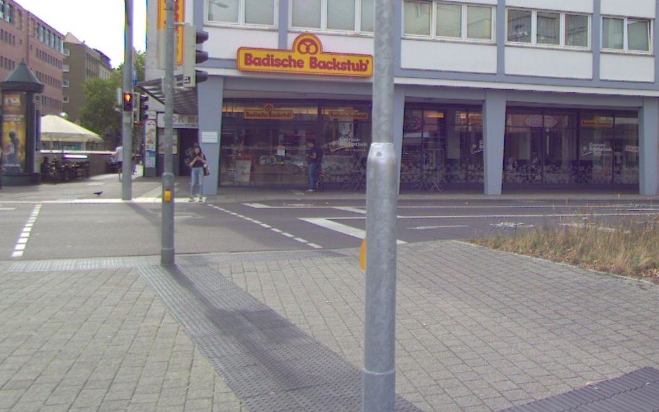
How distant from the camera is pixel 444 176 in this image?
996 inches

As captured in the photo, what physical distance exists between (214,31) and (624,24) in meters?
15.2

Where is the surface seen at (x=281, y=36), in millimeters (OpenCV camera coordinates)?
(-1558, -5364, 20584)

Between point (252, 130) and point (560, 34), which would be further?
point (252, 130)

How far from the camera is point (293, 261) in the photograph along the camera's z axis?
27.0 feet

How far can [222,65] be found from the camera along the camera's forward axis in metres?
20.9

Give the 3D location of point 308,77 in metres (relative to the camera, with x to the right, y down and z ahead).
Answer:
(-0.70, -4.21, 21.29)

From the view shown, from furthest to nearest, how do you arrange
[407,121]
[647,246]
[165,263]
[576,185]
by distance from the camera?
[407,121] > [576,185] > [165,263] > [647,246]

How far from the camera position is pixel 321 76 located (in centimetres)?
2135

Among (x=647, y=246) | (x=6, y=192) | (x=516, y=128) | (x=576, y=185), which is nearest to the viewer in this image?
(x=647, y=246)

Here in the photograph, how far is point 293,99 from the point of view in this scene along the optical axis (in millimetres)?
28873

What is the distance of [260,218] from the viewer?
1262 centimetres

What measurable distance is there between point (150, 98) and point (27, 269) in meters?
27.3

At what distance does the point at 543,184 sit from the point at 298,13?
34.5 feet

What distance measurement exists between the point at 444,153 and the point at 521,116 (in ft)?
13.1

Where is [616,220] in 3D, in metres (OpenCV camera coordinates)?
(4.37, 0.22, 9.21)

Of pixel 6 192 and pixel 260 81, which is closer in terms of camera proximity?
pixel 6 192

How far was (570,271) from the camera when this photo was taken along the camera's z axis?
22.3 feet

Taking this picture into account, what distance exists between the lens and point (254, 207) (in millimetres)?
14500

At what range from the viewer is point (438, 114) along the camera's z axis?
27.2 meters

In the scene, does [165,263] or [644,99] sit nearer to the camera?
[165,263]

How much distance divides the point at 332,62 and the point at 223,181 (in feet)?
17.4

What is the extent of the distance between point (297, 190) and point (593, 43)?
12308 mm
